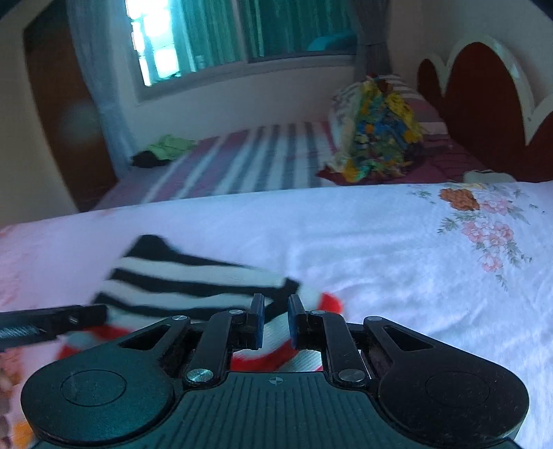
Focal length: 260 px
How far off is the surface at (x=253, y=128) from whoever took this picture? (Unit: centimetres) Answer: 160.3 cm
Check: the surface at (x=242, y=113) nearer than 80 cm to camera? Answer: Nope
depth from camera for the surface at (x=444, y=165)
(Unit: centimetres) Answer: 83.8 cm
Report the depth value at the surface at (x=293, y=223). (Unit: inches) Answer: 12.0 in
